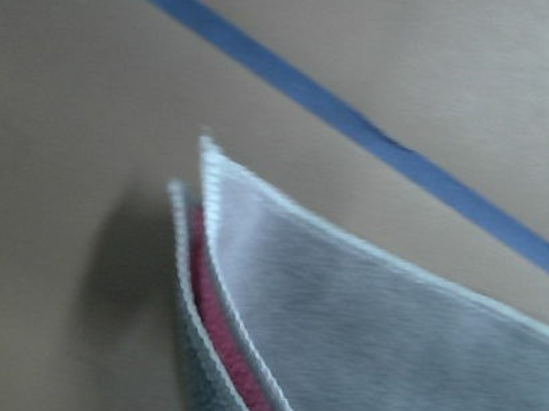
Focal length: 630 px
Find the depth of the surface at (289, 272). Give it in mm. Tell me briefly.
212mm from the camera.
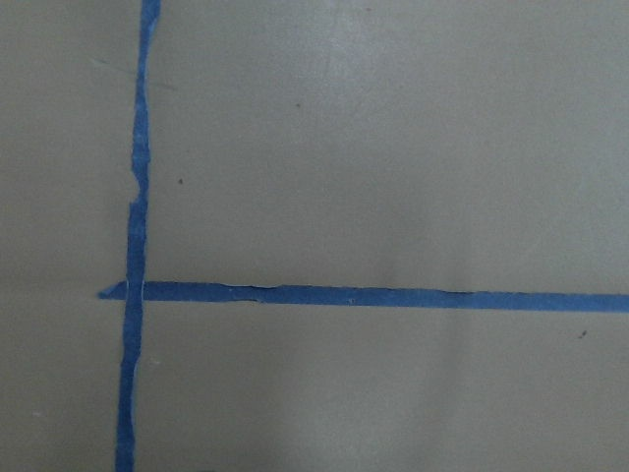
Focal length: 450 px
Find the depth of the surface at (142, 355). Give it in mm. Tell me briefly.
238mm from the camera.
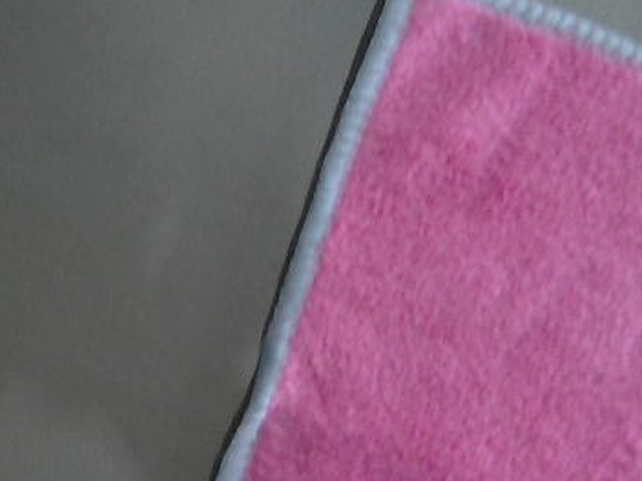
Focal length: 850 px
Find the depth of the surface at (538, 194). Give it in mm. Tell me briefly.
210mm from the camera.
